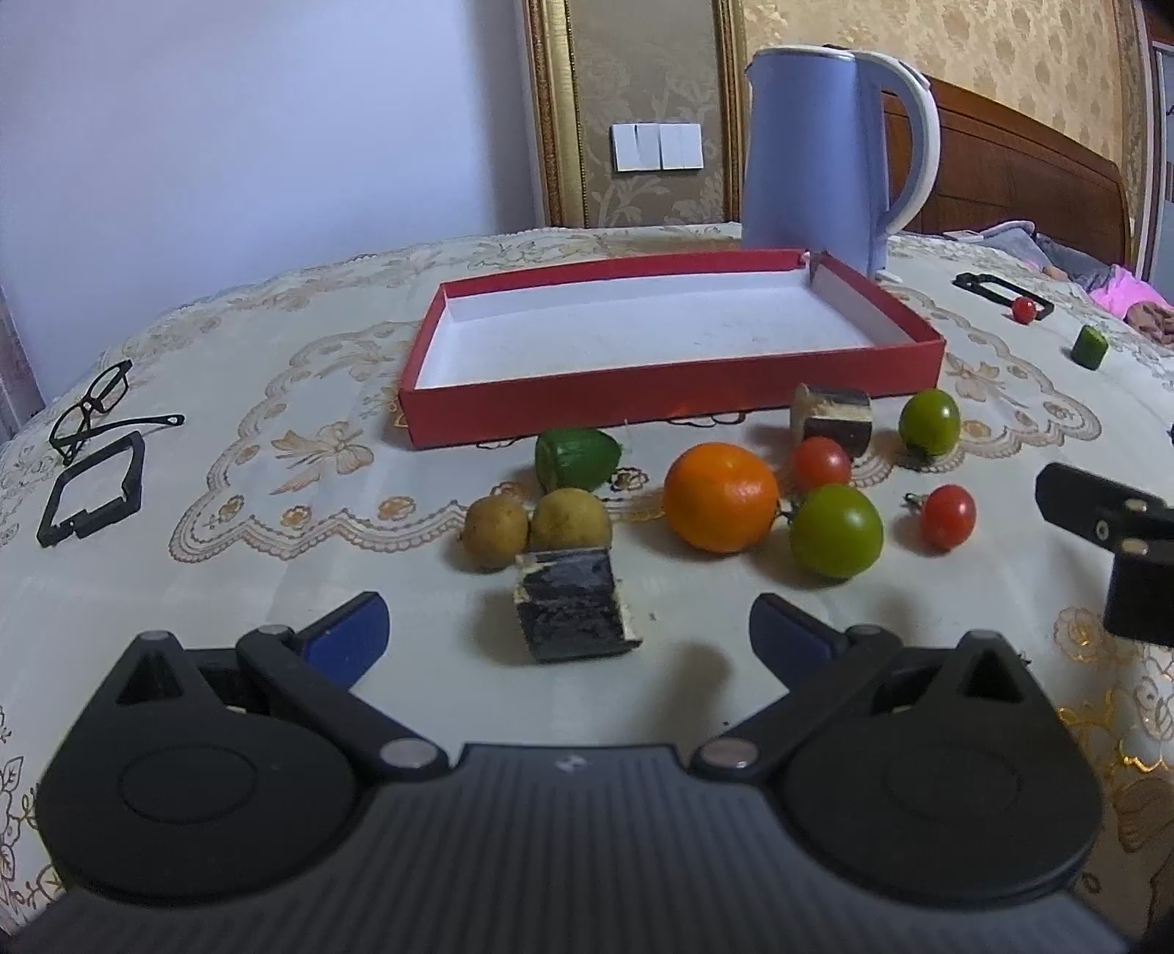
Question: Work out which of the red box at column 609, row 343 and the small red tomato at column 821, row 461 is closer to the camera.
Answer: The small red tomato is the nearer one.

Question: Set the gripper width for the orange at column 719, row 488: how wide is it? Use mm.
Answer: Maybe 43 mm.

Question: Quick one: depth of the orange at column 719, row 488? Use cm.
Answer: The camera is 19.0 cm from the orange at column 719, row 488.

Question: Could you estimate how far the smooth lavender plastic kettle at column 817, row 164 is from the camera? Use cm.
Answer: Looks like 39.1 cm.

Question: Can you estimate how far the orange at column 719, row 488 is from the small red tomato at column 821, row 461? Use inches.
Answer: They're about 2.3 in apart.

